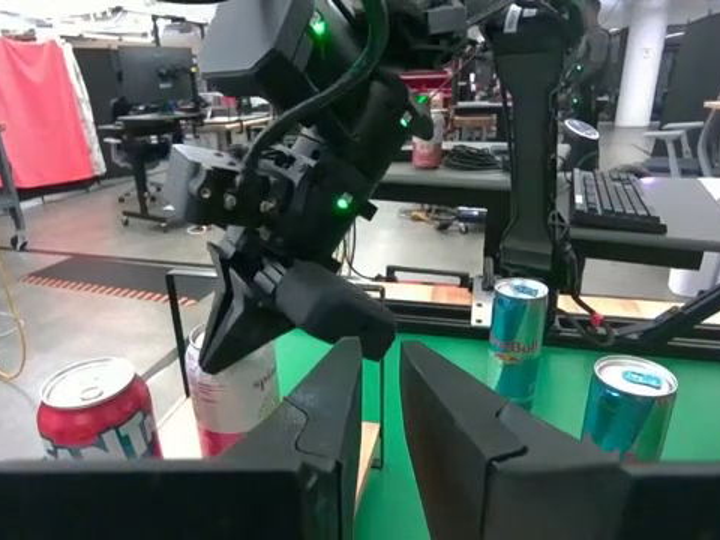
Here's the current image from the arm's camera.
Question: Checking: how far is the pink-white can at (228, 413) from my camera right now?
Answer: around 36.5 centimetres

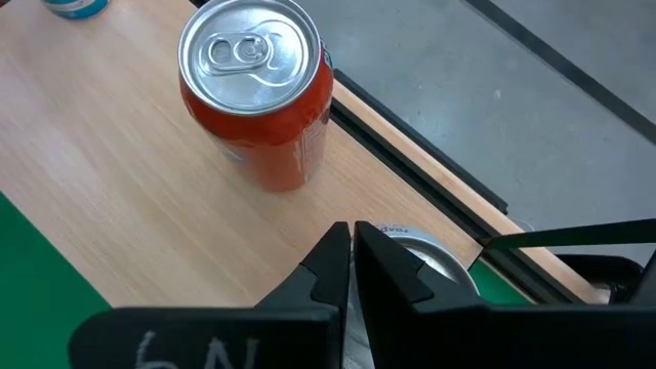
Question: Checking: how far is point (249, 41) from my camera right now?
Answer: around 12.8 centimetres

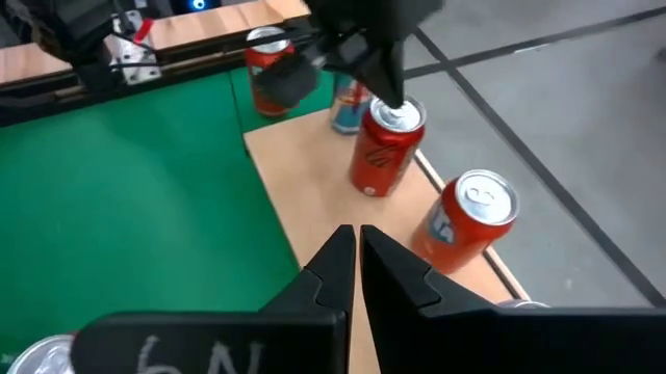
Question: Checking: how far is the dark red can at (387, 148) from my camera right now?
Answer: around 33.2 centimetres

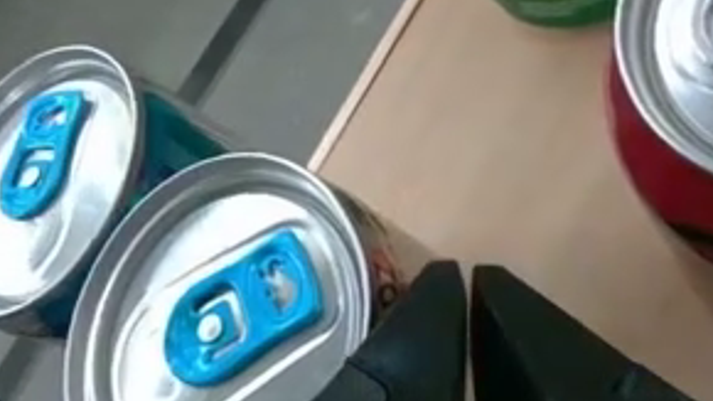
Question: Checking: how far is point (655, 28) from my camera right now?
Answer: around 10.6 centimetres

